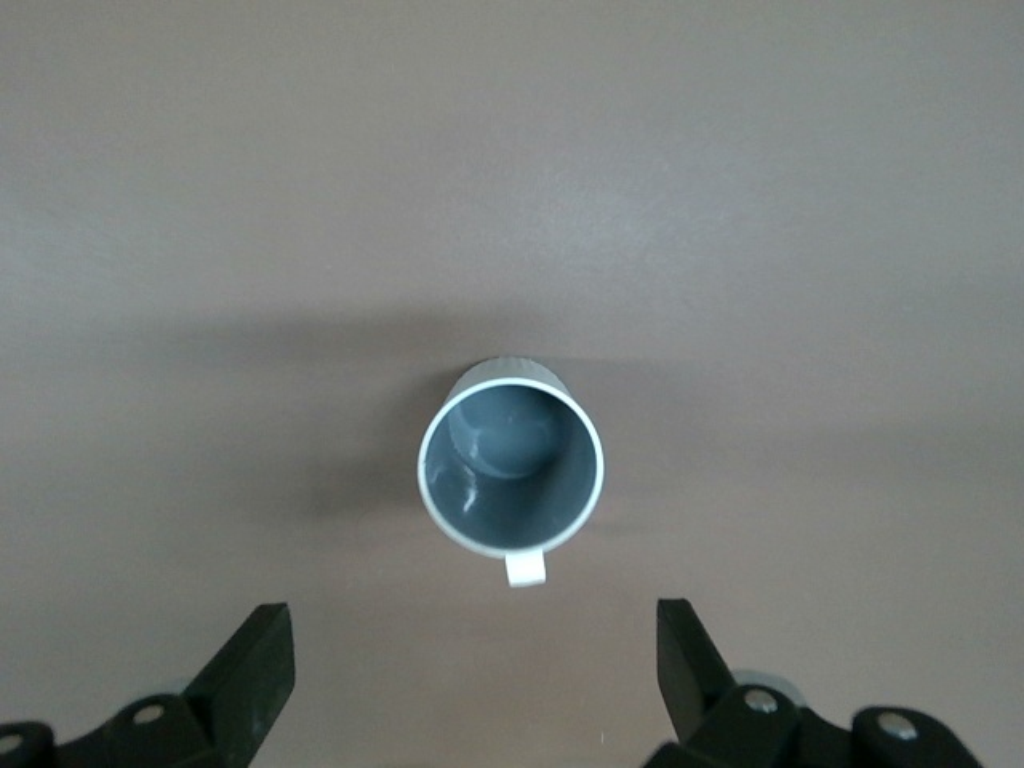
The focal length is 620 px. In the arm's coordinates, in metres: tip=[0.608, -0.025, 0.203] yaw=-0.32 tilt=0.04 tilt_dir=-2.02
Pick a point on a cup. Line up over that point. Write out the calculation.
Cup: at (509, 471)
Spot straight below the gripper: (496, 434)
Offset right in the image: about 0.008 m
Offset up in the image: about -0.023 m
Image right, in the arm's axes = (cos(yaw), sin(yaw)) = (cos(-0.32), sin(-0.32)) = (0.949, -0.315)
Image up, in the arm's axes = (-sin(yaw), cos(yaw)) = (0.315, 0.949)
Move = offset right * image right + offset up * image up = 0.008 * (0.949, -0.315) + (-0.023) * (0.315, 0.949) = (0.000, -0.024) m
New position = tip + move = (0.608, -0.025) + (0.000, -0.024) = (0.608, -0.049) m
Length of the move = sqrt(0.000^2 + (-0.024)^2) = 0.024 m
Lined up to begin with (within 0.02 m)? 0.024 >= 0.02, so no
